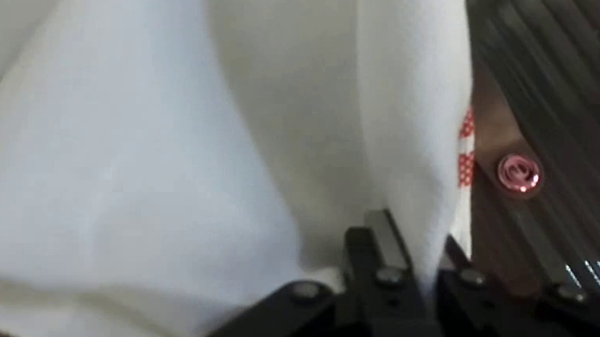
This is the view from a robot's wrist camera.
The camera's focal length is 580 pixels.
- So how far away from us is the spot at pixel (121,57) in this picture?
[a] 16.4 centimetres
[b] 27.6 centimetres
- a
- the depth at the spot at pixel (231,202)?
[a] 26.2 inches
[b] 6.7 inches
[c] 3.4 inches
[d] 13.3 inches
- b
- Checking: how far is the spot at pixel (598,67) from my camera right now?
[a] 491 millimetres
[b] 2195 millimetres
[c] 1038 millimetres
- a
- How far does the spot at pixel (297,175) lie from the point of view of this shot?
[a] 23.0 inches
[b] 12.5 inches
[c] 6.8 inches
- c
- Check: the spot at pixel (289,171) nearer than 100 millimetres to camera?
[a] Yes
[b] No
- b
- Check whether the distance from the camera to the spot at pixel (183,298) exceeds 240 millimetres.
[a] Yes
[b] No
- b
